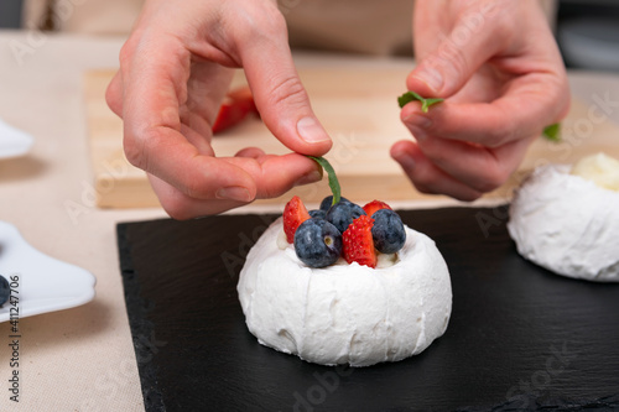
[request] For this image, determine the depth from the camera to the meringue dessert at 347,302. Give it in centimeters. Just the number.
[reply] 45.8
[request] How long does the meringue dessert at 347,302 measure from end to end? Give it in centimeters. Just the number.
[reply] 8.8
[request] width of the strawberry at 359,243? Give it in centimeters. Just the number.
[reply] 1.2
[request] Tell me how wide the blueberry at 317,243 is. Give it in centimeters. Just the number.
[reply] 1.9
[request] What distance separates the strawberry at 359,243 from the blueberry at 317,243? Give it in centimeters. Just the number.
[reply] 1.9
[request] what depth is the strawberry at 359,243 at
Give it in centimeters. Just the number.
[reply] 46.3
